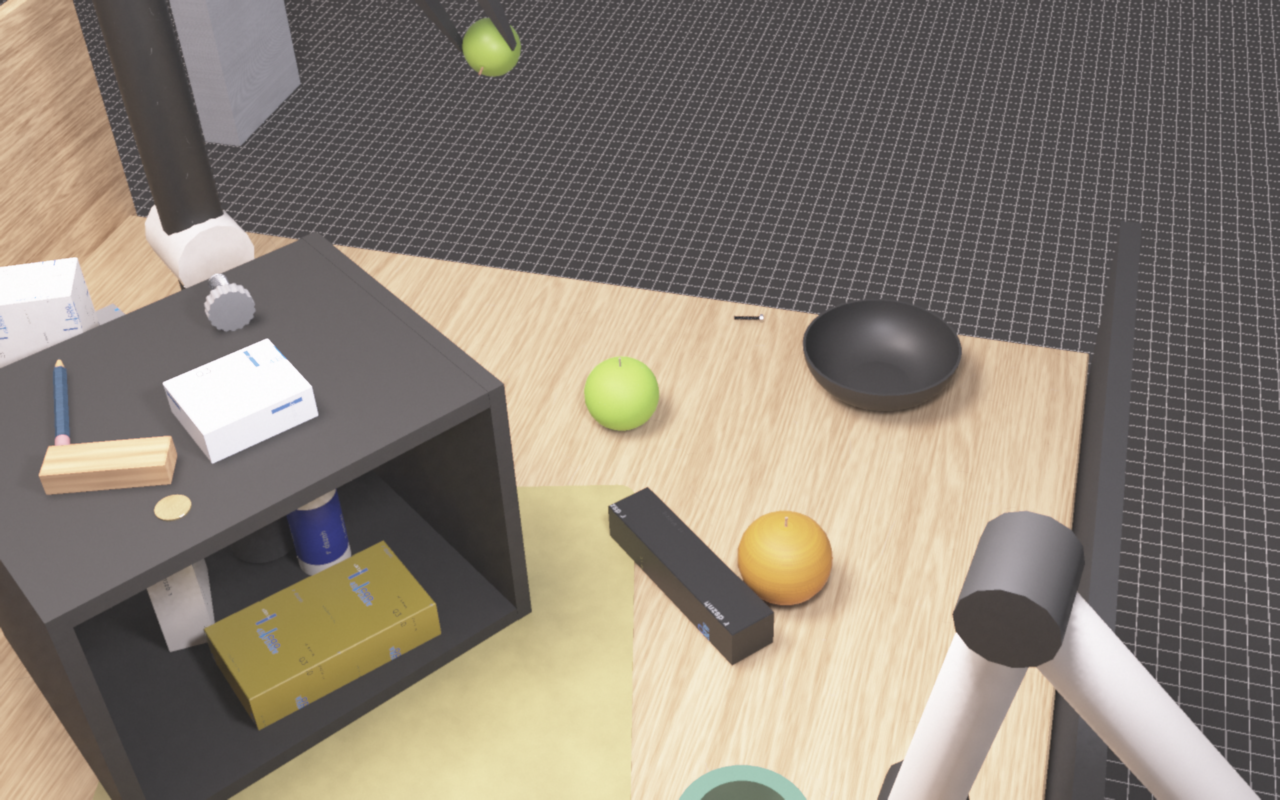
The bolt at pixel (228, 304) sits 1.19 meters from the camera.
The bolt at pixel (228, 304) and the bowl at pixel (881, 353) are 0.70 meters apart.
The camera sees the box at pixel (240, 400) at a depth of 1.09 meters.
